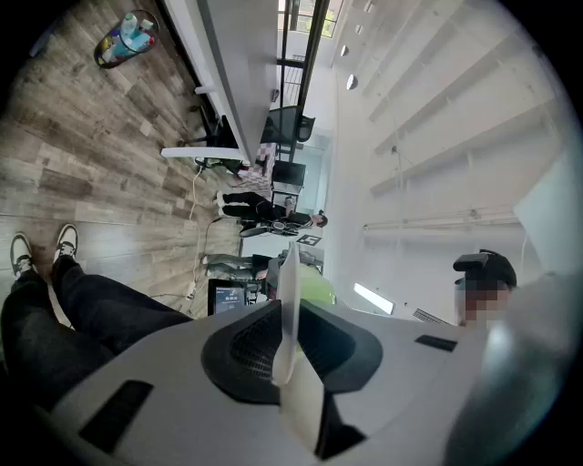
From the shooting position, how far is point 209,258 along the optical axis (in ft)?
5.094

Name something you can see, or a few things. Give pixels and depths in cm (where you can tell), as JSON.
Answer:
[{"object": "plate", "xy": [286, 306], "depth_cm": 10.2}, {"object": "cabbage", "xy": [316, 289]}]

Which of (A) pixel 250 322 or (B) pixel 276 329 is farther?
(B) pixel 276 329

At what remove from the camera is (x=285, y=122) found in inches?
39.28

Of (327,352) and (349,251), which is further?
(349,251)

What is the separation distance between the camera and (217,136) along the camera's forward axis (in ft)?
2.962

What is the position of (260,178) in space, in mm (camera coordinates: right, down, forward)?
(-323, -590, 1406)

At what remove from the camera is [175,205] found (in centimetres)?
90.8

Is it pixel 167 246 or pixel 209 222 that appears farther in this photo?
pixel 209 222

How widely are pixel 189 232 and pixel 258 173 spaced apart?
90.5 centimetres

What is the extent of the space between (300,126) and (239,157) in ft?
2.438

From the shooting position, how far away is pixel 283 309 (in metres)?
0.104

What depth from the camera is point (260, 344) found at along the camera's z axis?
7.5 centimetres

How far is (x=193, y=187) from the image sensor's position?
1104 mm

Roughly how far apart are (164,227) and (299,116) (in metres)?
1.382

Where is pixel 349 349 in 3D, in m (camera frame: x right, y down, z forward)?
(0.030, 0.058, 0.054)

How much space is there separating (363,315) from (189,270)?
1.606 metres

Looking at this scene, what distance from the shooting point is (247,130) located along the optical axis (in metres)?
0.497
